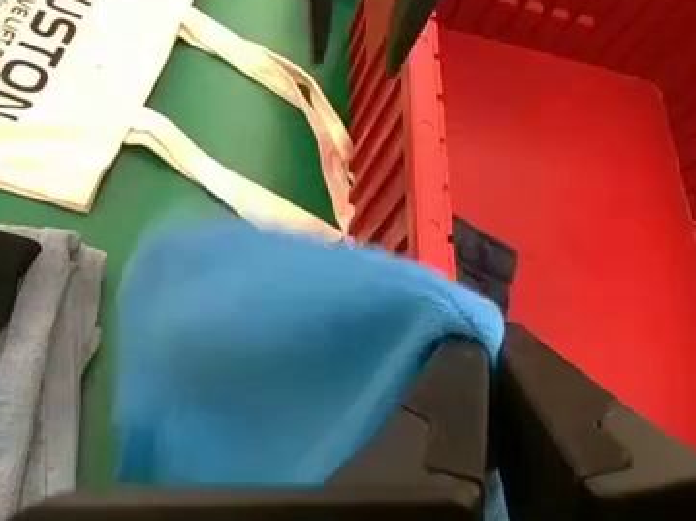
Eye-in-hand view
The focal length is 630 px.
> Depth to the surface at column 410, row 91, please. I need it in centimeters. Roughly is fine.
About 37 centimeters
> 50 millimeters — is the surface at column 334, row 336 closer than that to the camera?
No
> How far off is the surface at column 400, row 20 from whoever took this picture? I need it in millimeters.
About 256 millimeters
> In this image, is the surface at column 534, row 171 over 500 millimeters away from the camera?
Yes
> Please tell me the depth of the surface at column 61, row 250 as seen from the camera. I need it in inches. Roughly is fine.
About 16 inches
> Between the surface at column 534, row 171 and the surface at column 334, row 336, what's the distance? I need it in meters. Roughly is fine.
About 0.55 meters
